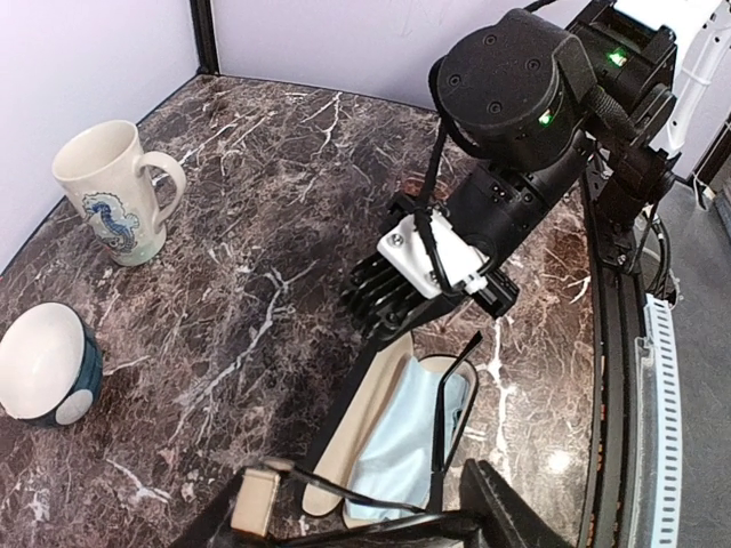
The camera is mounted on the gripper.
What is the depth value of the surface at [58, 324]? Give it in cm. -> 28.5 cm.
What distance separates the surface at [479, 473] from the surface at [499, 501]? Give it in cm. -> 1.2 cm.
Not the pixel distance, the real one: how far is the surface at [682, 380] from the surface at [192, 412]? Give it in cm. -> 51.8 cm.
So which is further, the surface at [682, 380] or the surface at [499, 501]? -> The surface at [682, 380].
What's the distance to the surface at [426, 220] from the camera position? Give it in cm. -> 18.8 cm.
please estimate depth for the surface at [192, 412]
Give it in cm. -> 30.5 cm.
Could you estimate how far the surface at [479, 473] is from the camera? Give it in cm. -> 8.0 cm.
Need depth of the surface at [330, 161] from the camera. Give it in cm. -> 50.4 cm.
